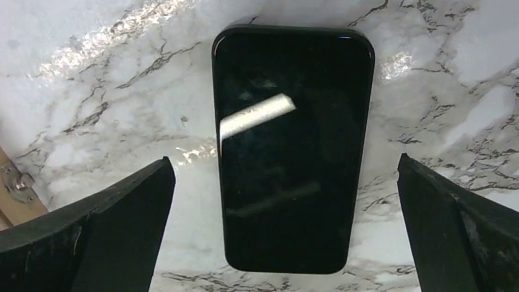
the black phone z distance from camera: 19.4 cm
the black phone lateral displacement: 0.2 cm right
